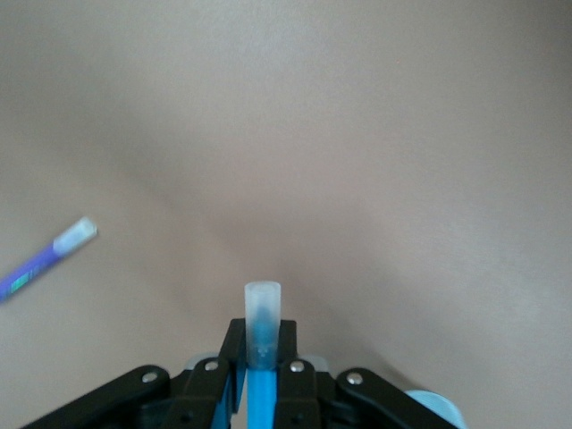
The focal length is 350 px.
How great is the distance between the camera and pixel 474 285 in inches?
11.72

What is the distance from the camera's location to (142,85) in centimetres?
27.8

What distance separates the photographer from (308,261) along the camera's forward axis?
301 mm

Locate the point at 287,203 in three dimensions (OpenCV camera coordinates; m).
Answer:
(-0.001, -0.011, 0.291)

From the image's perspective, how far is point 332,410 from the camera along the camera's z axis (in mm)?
107

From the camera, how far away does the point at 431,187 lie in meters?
0.28

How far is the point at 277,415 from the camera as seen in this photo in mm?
88

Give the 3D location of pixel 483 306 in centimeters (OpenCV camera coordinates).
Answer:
(17.2, 7.9, 30.1)

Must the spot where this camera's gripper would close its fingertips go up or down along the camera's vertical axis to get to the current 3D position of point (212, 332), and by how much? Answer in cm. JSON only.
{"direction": "down", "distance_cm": 4.8}

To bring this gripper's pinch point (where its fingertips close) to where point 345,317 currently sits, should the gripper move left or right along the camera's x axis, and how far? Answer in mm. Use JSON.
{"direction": "right", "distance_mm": 62}

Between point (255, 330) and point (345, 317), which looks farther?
point (345, 317)

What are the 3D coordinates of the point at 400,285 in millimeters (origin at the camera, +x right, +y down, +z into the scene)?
(98, 61, 301)

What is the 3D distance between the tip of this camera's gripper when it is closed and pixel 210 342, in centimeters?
18.0

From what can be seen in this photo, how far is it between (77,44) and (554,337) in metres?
0.47

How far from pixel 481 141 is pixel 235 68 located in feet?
0.67

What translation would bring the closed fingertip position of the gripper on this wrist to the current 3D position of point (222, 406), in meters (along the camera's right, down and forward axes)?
(-0.009, -0.002, -0.060)

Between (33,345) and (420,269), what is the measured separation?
37.3cm

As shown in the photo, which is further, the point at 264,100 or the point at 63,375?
the point at 63,375

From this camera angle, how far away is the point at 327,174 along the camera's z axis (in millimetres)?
285

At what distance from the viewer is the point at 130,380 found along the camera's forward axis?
0.358 feet

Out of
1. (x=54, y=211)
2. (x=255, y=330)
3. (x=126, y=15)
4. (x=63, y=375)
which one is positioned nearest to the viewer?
(x=255, y=330)

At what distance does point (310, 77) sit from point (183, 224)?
0.16 meters

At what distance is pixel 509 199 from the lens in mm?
282

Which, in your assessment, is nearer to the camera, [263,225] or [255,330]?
[255,330]

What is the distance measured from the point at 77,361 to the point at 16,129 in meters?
0.22

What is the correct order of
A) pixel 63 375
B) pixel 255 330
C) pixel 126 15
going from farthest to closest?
1. pixel 63 375
2. pixel 126 15
3. pixel 255 330

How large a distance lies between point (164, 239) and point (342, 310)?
17.0 cm
